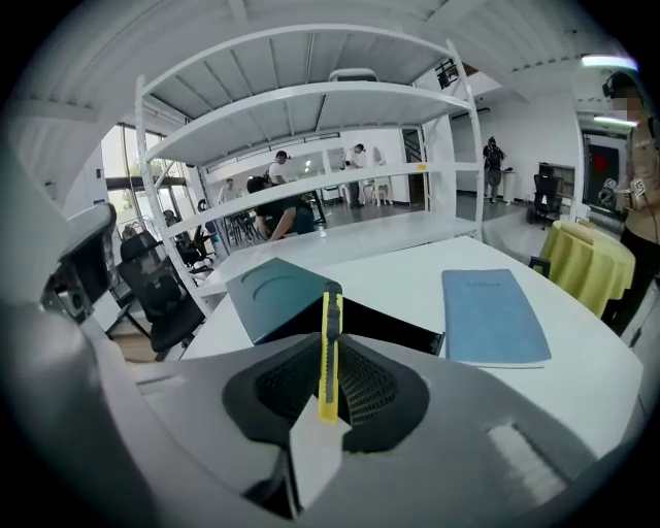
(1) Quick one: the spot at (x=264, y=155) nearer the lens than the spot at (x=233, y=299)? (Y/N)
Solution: N.
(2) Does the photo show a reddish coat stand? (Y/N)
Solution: N.
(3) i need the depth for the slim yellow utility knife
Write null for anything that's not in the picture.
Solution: 0.102 metres.
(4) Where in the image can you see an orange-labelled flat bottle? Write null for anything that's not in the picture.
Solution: null
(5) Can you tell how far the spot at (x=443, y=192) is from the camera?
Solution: 1.196 metres.
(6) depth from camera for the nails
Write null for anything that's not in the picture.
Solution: null
